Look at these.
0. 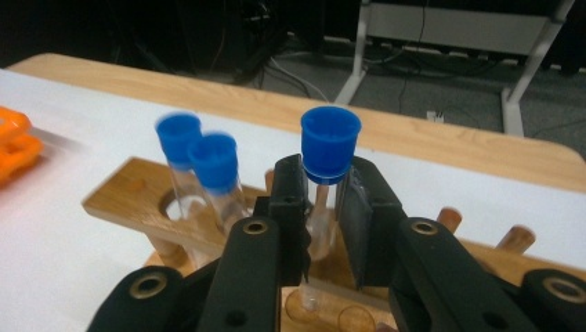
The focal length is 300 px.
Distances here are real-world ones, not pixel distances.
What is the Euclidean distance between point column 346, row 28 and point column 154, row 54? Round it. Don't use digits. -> One hundred twenty-one centimetres
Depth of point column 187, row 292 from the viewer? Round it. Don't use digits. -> Six centimetres
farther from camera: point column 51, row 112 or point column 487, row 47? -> Point column 487, row 47
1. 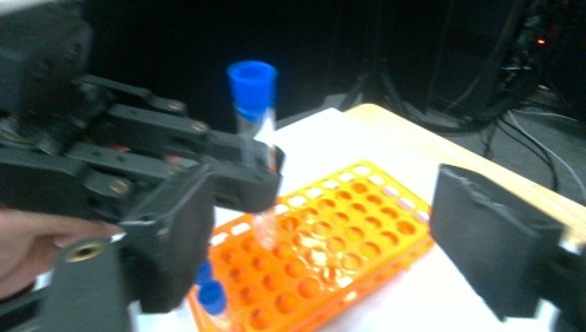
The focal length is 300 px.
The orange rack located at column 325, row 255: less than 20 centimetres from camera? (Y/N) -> N
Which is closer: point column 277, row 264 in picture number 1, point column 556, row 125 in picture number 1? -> Point column 277, row 264 in picture number 1
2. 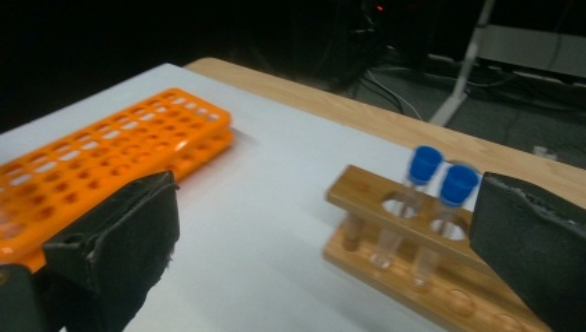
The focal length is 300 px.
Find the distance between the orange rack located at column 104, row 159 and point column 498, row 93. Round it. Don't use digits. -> One hundred ninety-two centimetres
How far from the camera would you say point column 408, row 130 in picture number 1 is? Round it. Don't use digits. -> Fifty-three centimetres
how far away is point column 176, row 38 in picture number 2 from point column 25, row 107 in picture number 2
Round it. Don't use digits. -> Sixty-five centimetres
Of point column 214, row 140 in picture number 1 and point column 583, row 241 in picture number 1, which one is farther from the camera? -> Point column 583, row 241 in picture number 1
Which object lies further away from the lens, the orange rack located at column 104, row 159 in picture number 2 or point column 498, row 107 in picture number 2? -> Point column 498, row 107 in picture number 2
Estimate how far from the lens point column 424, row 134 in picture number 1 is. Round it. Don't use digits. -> Fifty-two centimetres
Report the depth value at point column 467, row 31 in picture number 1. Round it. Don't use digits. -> One hundred nineteen centimetres
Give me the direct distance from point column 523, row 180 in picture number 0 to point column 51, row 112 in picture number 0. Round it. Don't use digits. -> Fifty-two centimetres
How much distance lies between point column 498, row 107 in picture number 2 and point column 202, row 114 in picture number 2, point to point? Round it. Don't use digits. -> One hundred sixty-eight centimetres
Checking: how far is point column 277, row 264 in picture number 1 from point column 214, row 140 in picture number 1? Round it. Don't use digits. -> Sixteen centimetres
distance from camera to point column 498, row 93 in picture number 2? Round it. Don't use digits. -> One hundred sixty-four centimetres
